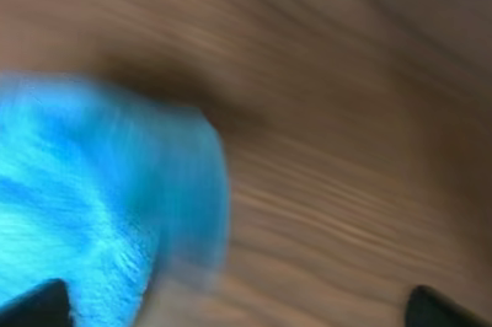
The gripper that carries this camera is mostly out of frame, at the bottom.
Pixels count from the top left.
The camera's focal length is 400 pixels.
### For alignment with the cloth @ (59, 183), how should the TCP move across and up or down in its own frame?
It's 10.0 centimetres to the left and 3.0 centimetres down in the gripper's frame.

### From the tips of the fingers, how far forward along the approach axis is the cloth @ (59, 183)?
Looks like 12.9 centimetres.

